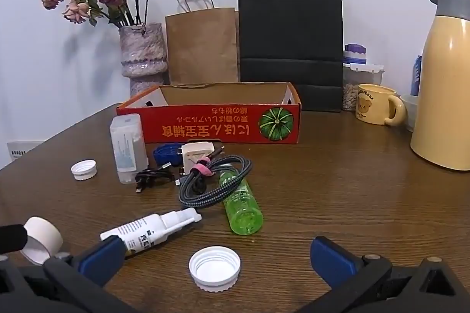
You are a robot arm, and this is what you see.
Input: width of the white cap at (214,267)?
Output: The estimated width of the white cap at (214,267) is 0.040 m.
Input: Looking at this photo, what's the depth of the brown paper bag at (201,39)?
Output: The brown paper bag at (201,39) sits 0.709 m from the camera.
Input: which one closer to camera, the white cap at (214,267) or the cream thermos jug at (455,70)?
Output: Checking the white cap at (214,267) against the cream thermos jug at (455,70), the one with less depth is the white cap.
